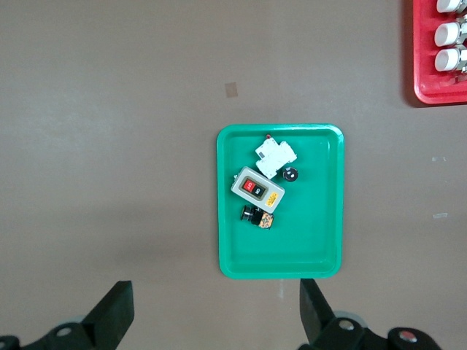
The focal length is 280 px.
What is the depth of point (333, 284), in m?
0.64
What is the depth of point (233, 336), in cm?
65.2
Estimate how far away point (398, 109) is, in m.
0.60
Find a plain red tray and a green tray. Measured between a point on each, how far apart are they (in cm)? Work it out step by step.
Plain red tray: pixel (435, 87), depth ≈ 59.1 cm
Green tray: pixel (300, 247), depth ≈ 62.8 cm
Difference across the image ≈ 44.2 cm
Depth difference = 62.8 - 59.1 = 3.7 cm
Total distance = sqrt(difference across the image^2 + depth difference^2) = sqrt(44.2^2 + 3.7^2) = 44.4 cm
